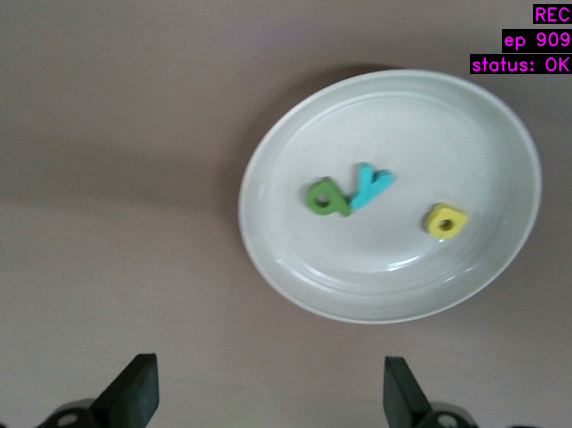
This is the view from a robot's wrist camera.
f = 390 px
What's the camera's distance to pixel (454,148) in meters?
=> About 0.248 meters
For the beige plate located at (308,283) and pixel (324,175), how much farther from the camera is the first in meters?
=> About 0.042 meters
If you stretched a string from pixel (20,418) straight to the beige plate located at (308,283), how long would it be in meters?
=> About 0.426 meters
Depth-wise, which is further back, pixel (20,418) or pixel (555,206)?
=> Pixel (20,418)
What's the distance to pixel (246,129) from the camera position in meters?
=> About 0.259 meters
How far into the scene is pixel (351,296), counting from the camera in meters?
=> About 0.314 meters
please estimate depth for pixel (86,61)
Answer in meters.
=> About 0.244 meters
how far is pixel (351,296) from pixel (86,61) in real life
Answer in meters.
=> About 0.251 meters
